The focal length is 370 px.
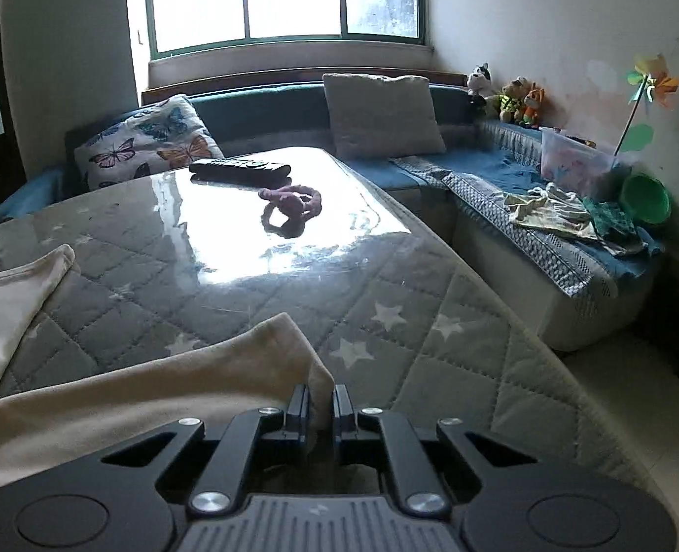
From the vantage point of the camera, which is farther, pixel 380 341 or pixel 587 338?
pixel 587 338

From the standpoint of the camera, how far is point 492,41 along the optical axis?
182.3 cm

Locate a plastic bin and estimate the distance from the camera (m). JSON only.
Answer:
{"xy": [569, 159], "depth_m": 1.294}

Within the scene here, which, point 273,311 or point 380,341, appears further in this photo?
point 273,311

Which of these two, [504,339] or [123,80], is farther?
[123,80]

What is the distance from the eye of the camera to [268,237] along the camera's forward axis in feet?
1.045

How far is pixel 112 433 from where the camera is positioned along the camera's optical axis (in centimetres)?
12.6

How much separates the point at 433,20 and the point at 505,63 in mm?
907

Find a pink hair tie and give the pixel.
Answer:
(290, 201)

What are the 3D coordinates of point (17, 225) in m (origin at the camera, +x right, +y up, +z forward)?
(-0.515, 0.097, 0.418)

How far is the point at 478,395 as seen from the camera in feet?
0.560

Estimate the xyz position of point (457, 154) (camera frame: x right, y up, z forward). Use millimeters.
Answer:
(622, 645, 1790)

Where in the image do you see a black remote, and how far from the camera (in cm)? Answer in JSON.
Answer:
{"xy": [238, 168], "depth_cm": 46.0}

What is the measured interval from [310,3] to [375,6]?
0.503 meters

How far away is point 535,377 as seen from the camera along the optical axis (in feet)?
0.583

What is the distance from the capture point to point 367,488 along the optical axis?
122 mm

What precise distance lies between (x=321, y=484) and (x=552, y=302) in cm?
106.5

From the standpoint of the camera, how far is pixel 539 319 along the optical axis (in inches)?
40.48

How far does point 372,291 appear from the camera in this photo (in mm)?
246

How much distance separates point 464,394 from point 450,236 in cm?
139.0
